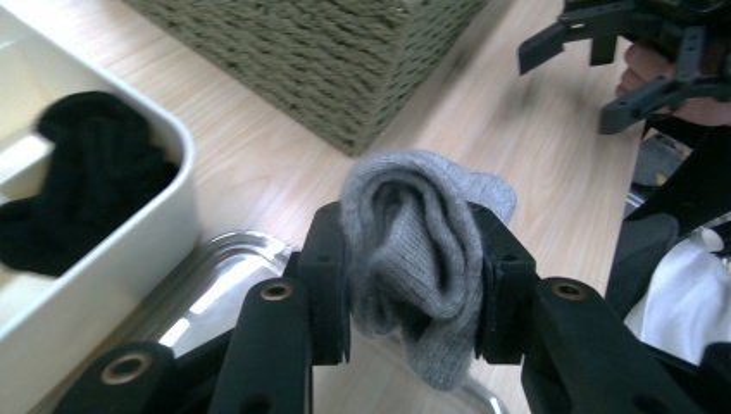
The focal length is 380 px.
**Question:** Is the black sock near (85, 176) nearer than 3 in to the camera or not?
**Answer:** No

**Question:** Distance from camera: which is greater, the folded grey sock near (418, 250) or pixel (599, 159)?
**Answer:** pixel (599, 159)

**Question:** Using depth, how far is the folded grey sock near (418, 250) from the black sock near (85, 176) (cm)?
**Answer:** 13.2

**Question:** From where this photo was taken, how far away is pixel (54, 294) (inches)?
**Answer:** 4.6

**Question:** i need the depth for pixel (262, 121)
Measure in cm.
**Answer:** 25.9

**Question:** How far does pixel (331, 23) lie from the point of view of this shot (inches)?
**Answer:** 7.6

